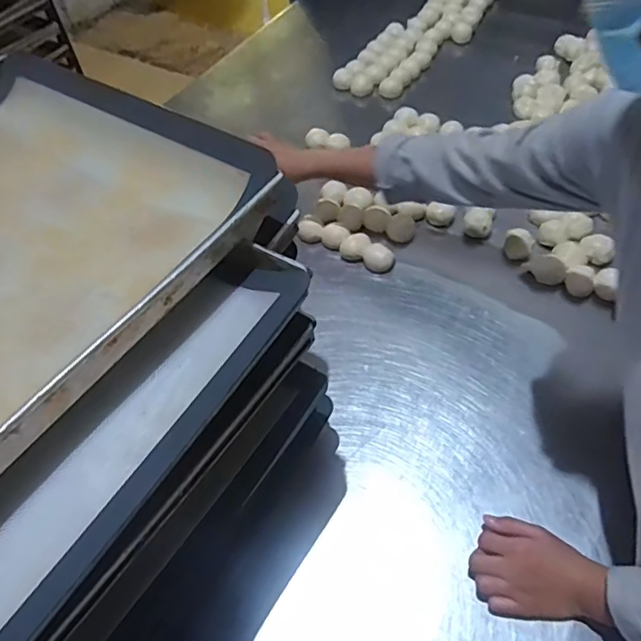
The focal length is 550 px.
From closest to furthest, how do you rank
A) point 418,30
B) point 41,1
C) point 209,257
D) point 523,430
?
point 209,257 < point 523,430 < point 418,30 < point 41,1

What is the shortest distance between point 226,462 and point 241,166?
25.2 cm

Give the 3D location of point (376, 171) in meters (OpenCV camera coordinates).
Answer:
(0.072, -0.193, 0.710)

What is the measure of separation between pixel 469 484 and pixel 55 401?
449 millimetres

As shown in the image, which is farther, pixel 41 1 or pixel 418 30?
pixel 41 1

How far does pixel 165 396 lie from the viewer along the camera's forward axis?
1.332 feet

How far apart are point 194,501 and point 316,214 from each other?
0.549 metres

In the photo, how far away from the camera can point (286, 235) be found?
1.701ft

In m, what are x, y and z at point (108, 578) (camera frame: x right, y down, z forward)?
(-0.144, 0.175, 0.372)

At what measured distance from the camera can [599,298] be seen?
75.4cm

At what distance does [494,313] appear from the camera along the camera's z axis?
75.8 cm

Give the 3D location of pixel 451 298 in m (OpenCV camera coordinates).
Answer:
(0.187, -0.031, 0.782)

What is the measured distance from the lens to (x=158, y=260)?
1.464 feet

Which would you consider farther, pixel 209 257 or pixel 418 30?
pixel 418 30

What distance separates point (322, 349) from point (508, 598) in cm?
35.3

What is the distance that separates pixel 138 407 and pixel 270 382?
0.109 m

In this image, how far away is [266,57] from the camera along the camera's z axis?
1.215 metres

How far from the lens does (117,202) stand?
488 mm

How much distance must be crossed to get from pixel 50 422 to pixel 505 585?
0.439 m

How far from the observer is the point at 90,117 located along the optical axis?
21.02 inches

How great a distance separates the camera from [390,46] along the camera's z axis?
113.2cm

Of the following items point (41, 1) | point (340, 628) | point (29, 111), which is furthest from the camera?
point (41, 1)
